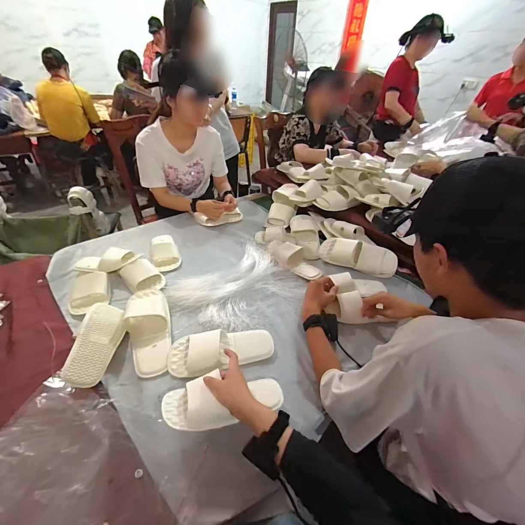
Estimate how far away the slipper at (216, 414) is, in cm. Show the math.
Edge pixels: (161, 411), (281, 389)
Physical size parallel to the image plane ≈ 24.3 cm
Size in pixels = √((281 - 161)² + (411 - 389)²) = 122 px
Focal length ≈ 270 px
Distance = focal length × physical size / size in pixels = 270 × 24.3 / 122 = 53.8 cm
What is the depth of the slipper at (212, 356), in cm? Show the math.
Edge pixels: (166, 364), (272, 336)
Physical size parallel to the image plane ≈ 26.6 cm
Size in pixels = √((272 - 166)² + (364 - 336)²) = 110 px
Distance = focal length × physical size / size in pixels = 270 × 26.6 / 110 = 65.3 cm
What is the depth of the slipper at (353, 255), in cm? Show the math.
Edge pixels: (320, 246), (397, 268)
Physical size parallel to the image plane ≈ 27.9 cm
Size in pixels = √((397 - 320)² + (268 - 246)²) = 80 px
Distance = focal length × physical size / size in pixels = 270 × 27.9 / 80 = 94.2 cm
